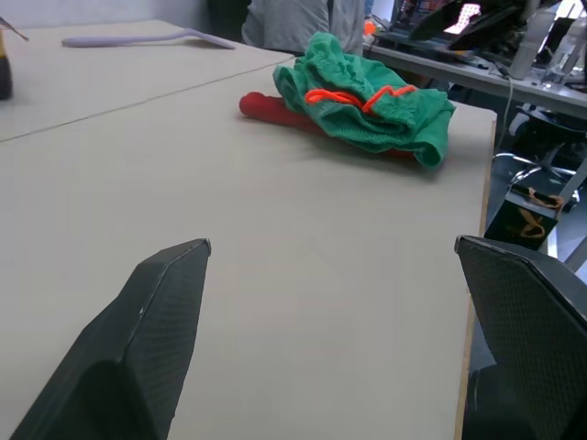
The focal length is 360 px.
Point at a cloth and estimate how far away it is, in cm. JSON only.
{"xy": [410, 121], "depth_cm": 35.6}
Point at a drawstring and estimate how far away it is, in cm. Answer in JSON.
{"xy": [315, 95], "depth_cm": 37.3}
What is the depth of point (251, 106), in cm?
42.2
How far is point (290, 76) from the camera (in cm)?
39.8
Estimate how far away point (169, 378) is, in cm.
6.9
